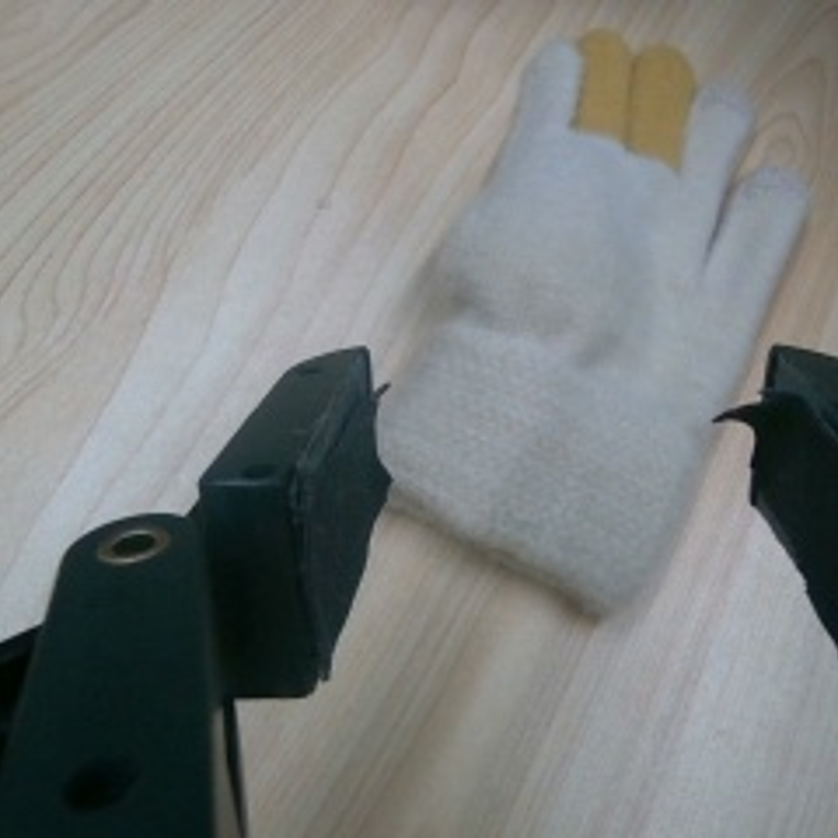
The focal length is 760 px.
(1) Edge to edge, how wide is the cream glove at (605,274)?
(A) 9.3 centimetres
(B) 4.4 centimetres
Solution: A
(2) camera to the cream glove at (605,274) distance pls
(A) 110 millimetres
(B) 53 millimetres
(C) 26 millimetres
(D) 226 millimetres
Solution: D
